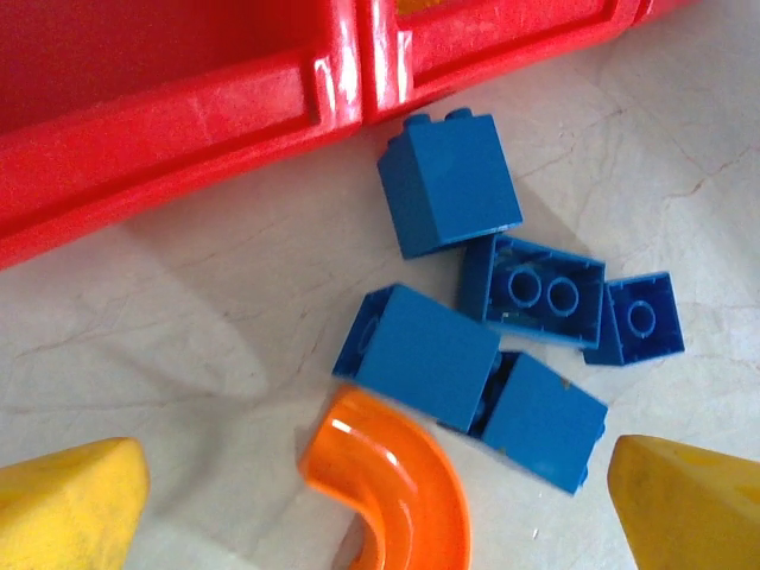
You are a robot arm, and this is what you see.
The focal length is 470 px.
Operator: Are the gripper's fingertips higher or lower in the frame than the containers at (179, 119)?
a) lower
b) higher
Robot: a
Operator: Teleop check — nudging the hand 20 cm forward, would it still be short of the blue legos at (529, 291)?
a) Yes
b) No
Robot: b
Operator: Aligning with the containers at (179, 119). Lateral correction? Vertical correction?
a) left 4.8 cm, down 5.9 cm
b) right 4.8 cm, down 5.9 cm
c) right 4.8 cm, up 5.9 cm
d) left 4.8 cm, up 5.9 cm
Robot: d
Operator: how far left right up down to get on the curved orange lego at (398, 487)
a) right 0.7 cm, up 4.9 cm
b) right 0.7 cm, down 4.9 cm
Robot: b
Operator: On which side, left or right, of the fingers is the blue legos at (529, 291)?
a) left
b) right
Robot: b
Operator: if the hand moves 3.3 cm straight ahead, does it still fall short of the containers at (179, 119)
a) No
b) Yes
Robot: b
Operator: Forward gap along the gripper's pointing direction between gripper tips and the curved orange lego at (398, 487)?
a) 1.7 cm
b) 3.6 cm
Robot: b
